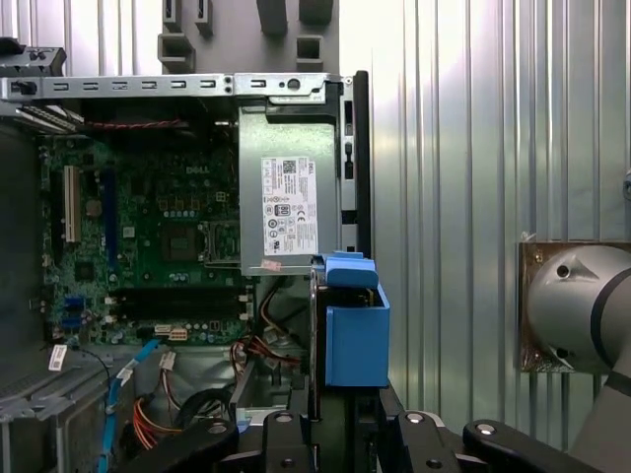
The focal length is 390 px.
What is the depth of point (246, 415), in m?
0.305
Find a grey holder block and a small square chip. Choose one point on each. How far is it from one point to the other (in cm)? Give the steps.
Grey holder block: pixel (175, 53), depth ≈ 43.3 cm
Small square chip: pixel (84, 268), depth ≈ 44.4 cm
Difference across the image ≈ 26.5 cm
Depth difference = 44.4 - 43.3 = 1.1 cm
Straight-line distance = √(difference across the image² + depth difference²) = √(26.5² + 1.1²) = 26.5 cm
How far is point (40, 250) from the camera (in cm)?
44.2
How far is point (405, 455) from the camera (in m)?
0.093
